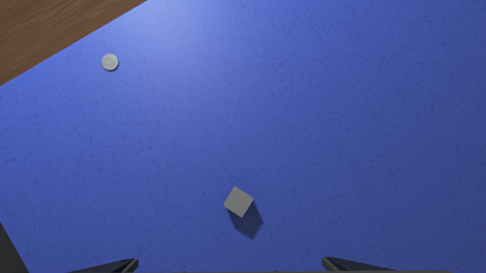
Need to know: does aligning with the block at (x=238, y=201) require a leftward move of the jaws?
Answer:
no
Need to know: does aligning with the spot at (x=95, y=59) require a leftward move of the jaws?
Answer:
yes
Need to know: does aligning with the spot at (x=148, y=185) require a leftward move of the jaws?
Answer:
yes
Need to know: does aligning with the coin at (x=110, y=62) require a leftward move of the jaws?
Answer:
yes
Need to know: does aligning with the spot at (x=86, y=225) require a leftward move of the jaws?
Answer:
yes
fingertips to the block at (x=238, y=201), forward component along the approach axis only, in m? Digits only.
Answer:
0.171
